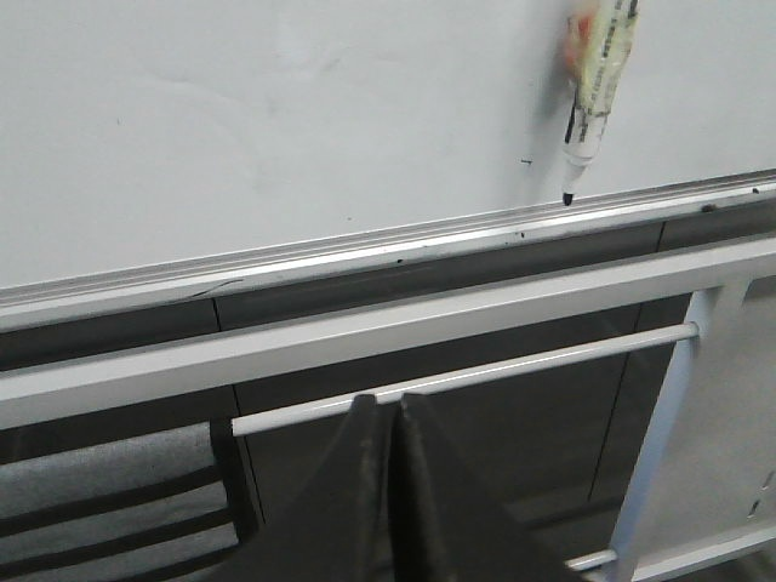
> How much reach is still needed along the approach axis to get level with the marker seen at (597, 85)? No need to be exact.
Approx. 15 cm
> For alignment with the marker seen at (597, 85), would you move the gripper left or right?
Right
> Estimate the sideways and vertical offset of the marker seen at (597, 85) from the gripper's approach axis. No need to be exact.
Right 9 cm, then up 6 cm
